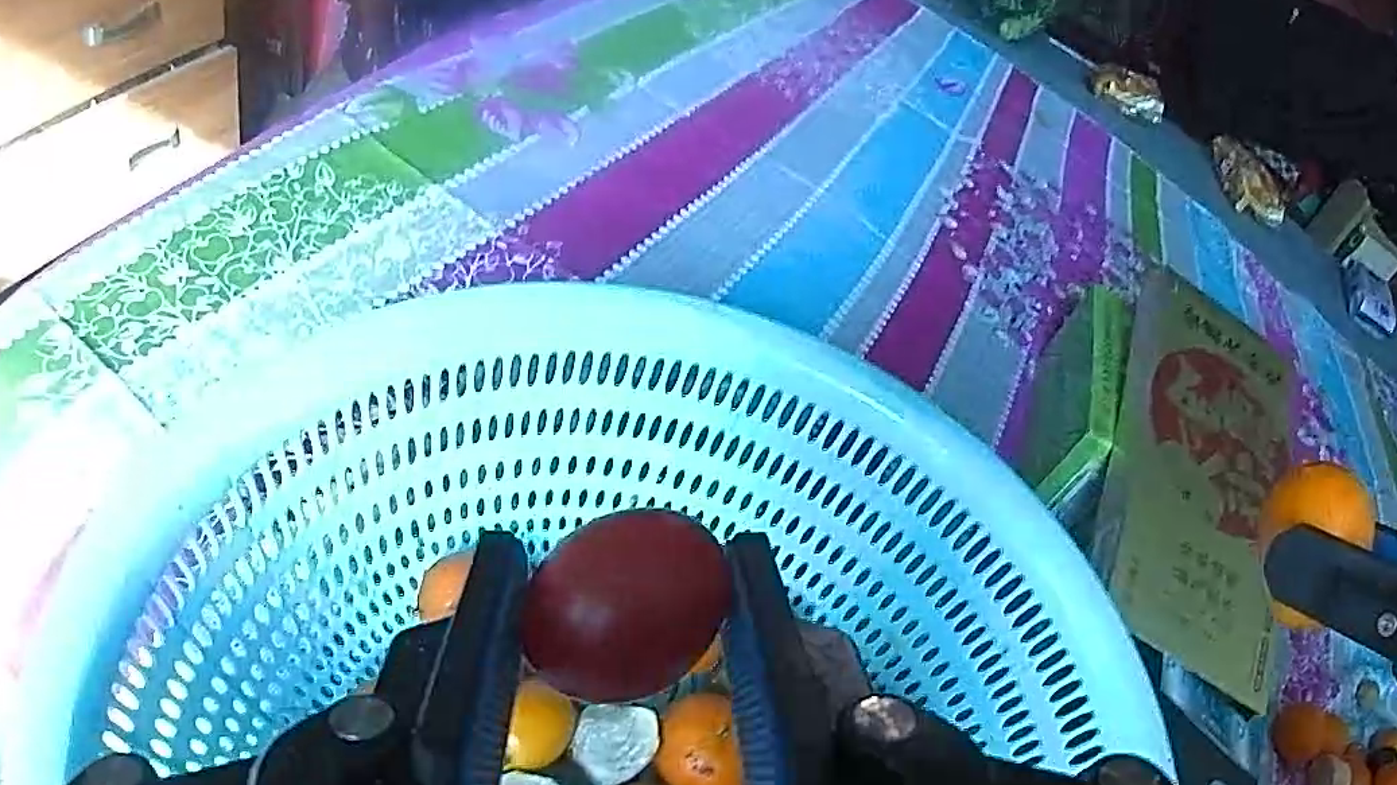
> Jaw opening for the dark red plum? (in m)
0.026 metres
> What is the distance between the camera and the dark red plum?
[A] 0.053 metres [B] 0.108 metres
B
